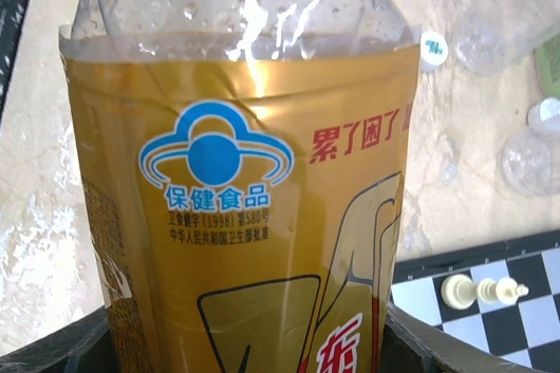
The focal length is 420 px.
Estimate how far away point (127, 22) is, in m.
0.057
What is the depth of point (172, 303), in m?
0.068
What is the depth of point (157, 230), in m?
0.062
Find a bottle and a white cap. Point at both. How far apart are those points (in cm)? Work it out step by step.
Bottle: at (542, 160), depth ≈ 32.7 cm
White cap: at (432, 43), depth ≈ 35.2 cm
Offset across the image ≈ 13.0 cm
Depth offset = 35.2 − 32.7 = 2.5 cm
Straight-line distance = √(offset across the image² + depth offset²) = √(13.0² + 2.5²) = 13.2 cm
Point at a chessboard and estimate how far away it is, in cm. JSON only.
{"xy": [538, 334], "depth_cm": 32.7}
